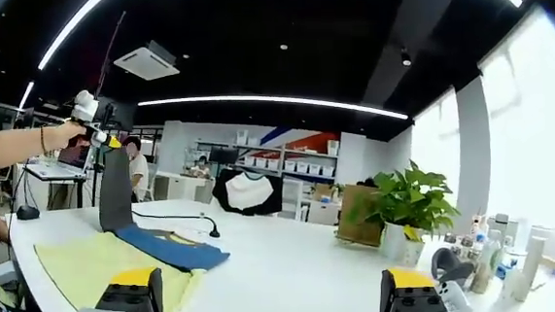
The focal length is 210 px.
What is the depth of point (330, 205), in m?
2.931
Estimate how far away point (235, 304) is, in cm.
30.3
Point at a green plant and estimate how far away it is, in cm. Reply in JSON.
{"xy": [408, 198], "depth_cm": 58.0}
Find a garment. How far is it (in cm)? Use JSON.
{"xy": [247, 193], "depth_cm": 133.7}
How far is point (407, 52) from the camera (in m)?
1.804
